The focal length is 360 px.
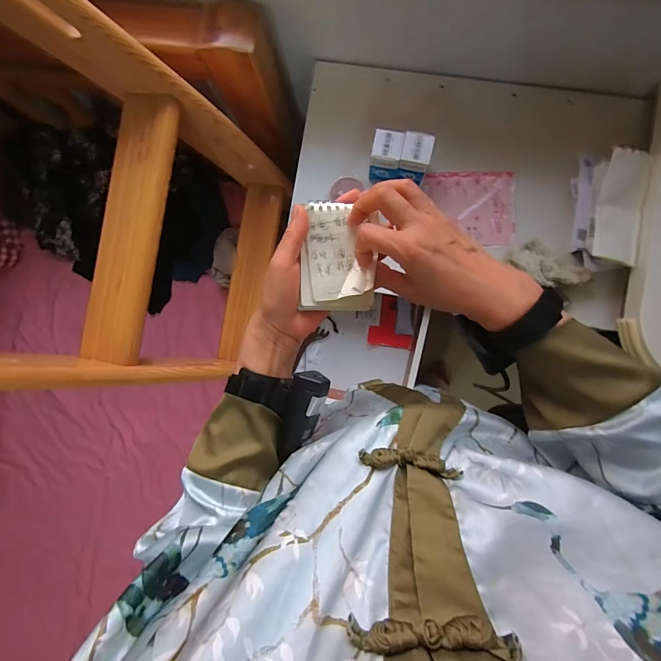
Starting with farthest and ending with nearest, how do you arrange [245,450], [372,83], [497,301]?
[372,83] > [245,450] > [497,301]

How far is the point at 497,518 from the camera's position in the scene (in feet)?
0.850

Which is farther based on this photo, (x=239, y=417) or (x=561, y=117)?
(x=561, y=117)

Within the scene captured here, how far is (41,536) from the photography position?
3.172 feet

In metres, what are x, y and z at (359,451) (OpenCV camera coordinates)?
(0.023, 0.098, 0.291)

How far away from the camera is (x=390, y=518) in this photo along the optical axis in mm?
247

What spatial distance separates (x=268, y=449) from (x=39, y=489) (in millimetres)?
993

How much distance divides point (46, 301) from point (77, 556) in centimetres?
68.3

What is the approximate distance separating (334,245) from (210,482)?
24.8 cm

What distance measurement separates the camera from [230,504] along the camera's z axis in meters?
0.322

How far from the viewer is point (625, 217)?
22.24 inches

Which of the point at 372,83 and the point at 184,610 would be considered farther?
the point at 372,83

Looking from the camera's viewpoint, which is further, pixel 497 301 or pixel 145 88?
pixel 145 88

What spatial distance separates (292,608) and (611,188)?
0.687 m

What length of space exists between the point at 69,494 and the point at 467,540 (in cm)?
110.9

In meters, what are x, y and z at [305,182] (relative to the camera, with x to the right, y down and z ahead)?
(-0.045, -0.263, 0.643)

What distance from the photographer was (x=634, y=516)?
0.231 meters

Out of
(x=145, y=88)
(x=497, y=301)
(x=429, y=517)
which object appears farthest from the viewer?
(x=145, y=88)

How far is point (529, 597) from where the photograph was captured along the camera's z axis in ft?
0.655

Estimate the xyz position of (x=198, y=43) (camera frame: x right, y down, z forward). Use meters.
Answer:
(-0.190, -0.414, 0.519)

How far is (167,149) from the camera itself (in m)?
0.473

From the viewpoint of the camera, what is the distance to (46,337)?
97.0 cm

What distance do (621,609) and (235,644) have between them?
20.1 cm
